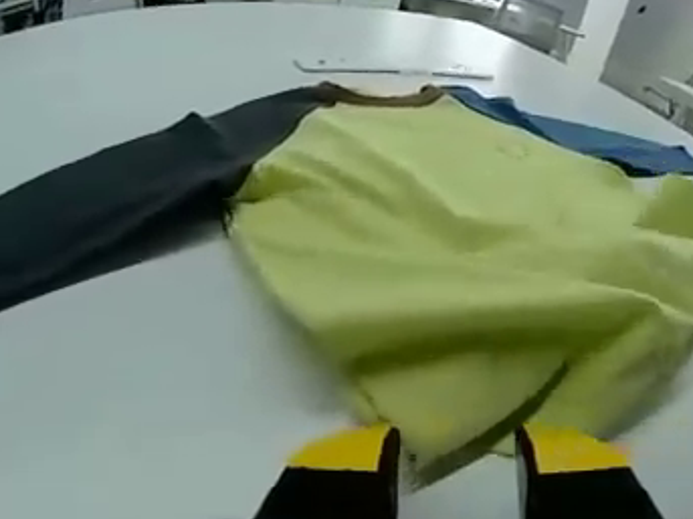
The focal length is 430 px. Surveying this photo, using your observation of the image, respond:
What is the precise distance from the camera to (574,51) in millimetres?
3413

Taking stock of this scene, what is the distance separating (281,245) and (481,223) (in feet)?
0.364

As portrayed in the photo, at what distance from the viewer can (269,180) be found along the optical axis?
0.243 m

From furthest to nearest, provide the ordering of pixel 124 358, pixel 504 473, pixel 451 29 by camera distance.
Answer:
1. pixel 451 29
2. pixel 124 358
3. pixel 504 473

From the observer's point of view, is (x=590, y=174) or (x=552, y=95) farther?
(x=552, y=95)

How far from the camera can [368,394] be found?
5.88 inches

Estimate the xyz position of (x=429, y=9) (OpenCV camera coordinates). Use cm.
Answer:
(47.0, -168.1, 247.3)

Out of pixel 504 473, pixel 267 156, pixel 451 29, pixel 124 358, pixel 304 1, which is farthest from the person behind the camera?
pixel 304 1

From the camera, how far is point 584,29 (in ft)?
10.648

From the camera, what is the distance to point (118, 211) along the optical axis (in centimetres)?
21.5

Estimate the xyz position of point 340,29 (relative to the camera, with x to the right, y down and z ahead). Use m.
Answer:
(-0.030, -0.409, 0.690)

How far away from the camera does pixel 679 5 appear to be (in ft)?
9.596

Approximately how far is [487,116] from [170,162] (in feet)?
1.002

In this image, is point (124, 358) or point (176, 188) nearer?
point (124, 358)

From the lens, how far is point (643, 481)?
122 mm

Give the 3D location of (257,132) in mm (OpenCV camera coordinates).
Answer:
(-70, -94, 309)

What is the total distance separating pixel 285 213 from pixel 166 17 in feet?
2.467

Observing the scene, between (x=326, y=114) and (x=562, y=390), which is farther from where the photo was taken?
(x=326, y=114)

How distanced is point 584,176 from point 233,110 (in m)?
0.312

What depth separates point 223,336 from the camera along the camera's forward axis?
0.169 metres

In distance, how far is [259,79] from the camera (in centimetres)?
42.5

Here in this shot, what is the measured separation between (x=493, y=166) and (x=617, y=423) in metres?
0.218

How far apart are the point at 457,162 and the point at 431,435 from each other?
21.6 centimetres
